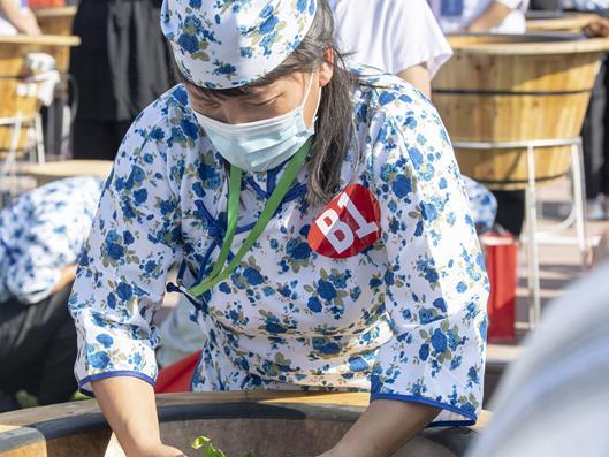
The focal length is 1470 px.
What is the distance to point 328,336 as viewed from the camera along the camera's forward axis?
2561mm

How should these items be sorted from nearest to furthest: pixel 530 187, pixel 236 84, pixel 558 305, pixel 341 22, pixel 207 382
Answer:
1. pixel 558 305
2. pixel 236 84
3. pixel 207 382
4. pixel 341 22
5. pixel 530 187

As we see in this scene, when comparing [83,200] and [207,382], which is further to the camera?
[83,200]

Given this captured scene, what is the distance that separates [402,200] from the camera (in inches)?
93.0

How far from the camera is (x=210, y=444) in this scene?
2.33 meters

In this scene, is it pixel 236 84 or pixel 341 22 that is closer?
pixel 236 84

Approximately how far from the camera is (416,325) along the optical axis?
235 cm

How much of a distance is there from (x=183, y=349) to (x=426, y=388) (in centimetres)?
240

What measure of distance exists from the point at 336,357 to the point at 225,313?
0.74ft

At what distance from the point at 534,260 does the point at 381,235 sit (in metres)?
3.58

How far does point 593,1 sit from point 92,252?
589 cm

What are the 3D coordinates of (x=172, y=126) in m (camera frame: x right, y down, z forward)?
(-0.23, -0.17, 2.50)

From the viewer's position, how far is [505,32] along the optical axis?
605cm

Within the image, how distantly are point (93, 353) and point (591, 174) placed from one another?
19.3 ft

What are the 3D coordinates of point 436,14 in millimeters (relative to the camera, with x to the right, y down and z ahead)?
(622, -1006, 6934)

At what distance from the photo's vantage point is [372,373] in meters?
2.45

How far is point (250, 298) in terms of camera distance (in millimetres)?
2497

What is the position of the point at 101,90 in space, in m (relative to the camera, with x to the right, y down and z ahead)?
(-0.96, -0.65, 6.96)

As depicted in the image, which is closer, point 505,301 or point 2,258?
point 2,258

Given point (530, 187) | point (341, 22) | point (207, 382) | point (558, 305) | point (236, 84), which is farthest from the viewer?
point (530, 187)

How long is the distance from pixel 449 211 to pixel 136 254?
0.54 metres

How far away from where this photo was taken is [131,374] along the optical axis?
96.2 inches

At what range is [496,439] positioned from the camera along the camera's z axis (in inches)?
43.8
